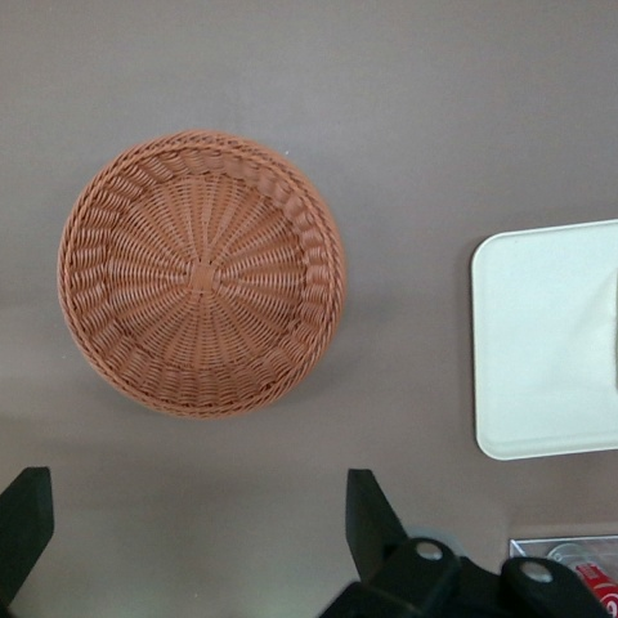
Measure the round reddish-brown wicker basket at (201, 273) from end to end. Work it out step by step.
Physical size ≈ 29.1 cm
Edges: (201, 131), (201, 417)
Size in the image = 417 - 131 = 286 px
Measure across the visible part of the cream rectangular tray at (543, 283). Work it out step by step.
Physical size ≈ 26.4 cm
Edges: (559, 226), (565, 453)
Size in the image = sqrt((565 - 559)^2 + (453 - 226)^2) = 227 px
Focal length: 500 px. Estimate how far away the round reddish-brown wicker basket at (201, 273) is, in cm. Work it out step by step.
Depth = focal length * physical size / size in the image = 500 * 29.1 / 286 = 50.9 cm
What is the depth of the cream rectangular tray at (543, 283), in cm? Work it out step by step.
Depth = focal length * physical size / size in the image = 500 * 26.4 / 227 = 58.1 cm
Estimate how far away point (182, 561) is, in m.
0.64
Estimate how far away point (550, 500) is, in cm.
59.9
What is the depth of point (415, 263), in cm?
54.8
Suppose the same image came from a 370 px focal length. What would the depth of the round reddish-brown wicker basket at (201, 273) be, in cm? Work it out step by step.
Depth = focal length * physical size / size in the image = 370 * 29.1 / 286 = 37.6 cm
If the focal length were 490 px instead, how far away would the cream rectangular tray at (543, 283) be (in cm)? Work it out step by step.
Depth = focal length * physical size / size in the image = 490 * 26.4 / 227 = 57.0 cm
